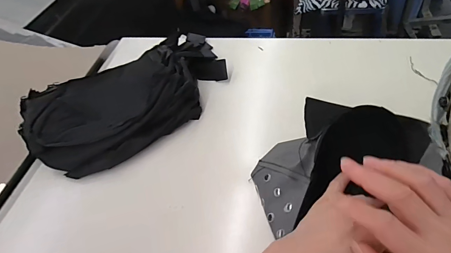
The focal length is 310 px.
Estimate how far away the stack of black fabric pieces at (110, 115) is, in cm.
48.3
